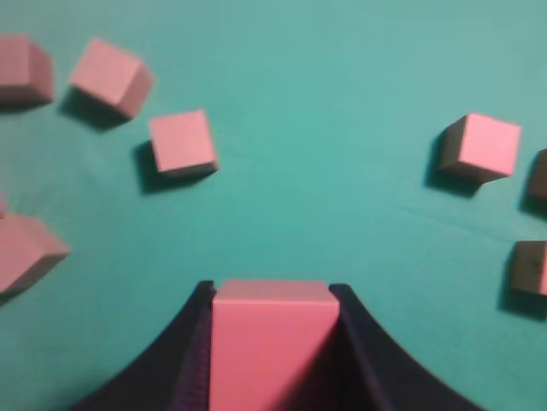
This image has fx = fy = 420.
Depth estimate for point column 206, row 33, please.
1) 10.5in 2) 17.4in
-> 1
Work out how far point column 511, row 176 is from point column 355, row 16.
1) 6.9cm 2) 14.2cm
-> 2
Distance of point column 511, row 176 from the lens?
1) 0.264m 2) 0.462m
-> 1
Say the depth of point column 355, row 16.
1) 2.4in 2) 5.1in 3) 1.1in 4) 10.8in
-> 4
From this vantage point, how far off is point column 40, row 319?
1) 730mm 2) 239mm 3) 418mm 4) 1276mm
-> 2
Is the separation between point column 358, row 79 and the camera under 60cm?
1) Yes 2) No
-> 1
